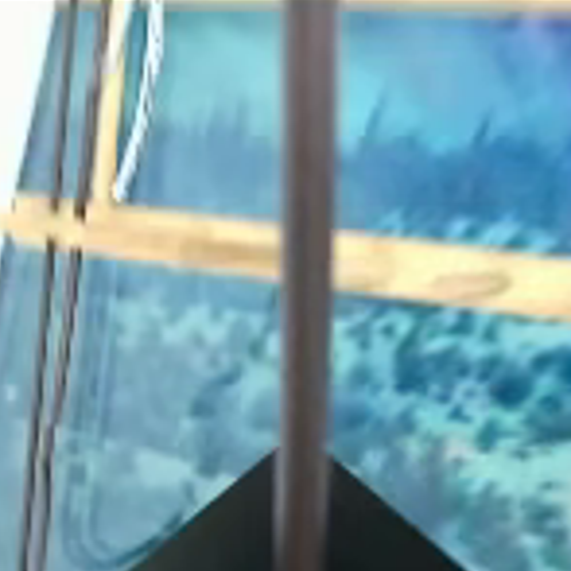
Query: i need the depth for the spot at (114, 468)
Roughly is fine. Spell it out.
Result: Four hundred forty-three millimetres.
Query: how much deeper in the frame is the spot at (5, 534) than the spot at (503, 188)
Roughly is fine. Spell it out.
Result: Ninety-five millimetres.
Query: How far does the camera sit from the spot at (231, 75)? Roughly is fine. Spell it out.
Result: Four hundred twenty-six millimetres.
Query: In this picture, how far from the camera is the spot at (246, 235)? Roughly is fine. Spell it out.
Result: Four hundred fifteen millimetres.
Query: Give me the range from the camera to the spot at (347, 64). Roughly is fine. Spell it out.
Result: Four hundred three millimetres.
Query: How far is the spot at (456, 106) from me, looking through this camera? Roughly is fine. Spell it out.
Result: Three hundred eighty-four millimetres.
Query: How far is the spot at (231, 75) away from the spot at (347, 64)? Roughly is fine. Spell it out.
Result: Fifty-six millimetres.
